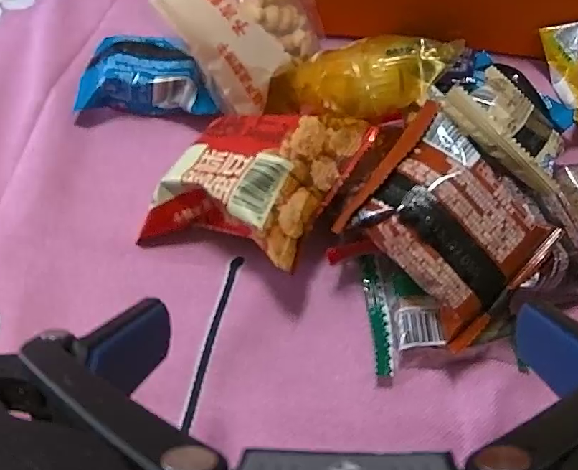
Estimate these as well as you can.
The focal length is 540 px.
I'm wondering how far the spot at pixel <373, 24> is from the spot at pixel <461, 107>. (in inches)
Approximately 5.9 inches.
depth from camera for the spot at pixel <302, 195>
(in inches)
Somewhere near 9.1 inches.
Estimate depth: the spot at pixel <421, 341>. (in inches)
Estimated at 8.4 inches.
Say which is more distant from the camera: the spot at pixel <461, 107> or the spot at pixel <88, 90>.
I think the spot at pixel <88, 90>.
What's the distance between the spot at pixel <302, 195> and the spot at pixel <421, 341> (inches)?
Close to 3.1 inches.
I need to know which of the spot at pixel <373, 24> and the spot at pixel <210, 185> is farther from the camera.
the spot at pixel <373, 24>
If you stretched a string from the spot at pixel <355, 158> straight to the spot at pixel <88, 90>, how long would it be (inches)?
Somewhere around 6.8 inches.
